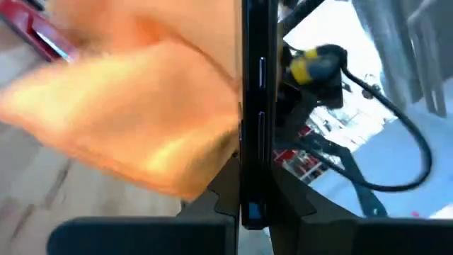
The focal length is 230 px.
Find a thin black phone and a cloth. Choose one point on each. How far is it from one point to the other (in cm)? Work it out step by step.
Thin black phone: at (263, 110), depth ≈ 7.7 cm
Cloth: at (134, 107), depth ≈ 11.8 cm
Gap in the image plane ≈ 6.0 cm
Depth gap = 11.8 - 7.7 = 4.1 cm
Straight-line distance = √(gap in the image plane² + depth gap²) = √(6.0² + 4.1²) = 7.3 cm
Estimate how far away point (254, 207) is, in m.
0.09
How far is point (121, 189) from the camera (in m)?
0.39
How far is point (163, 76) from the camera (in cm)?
12.4
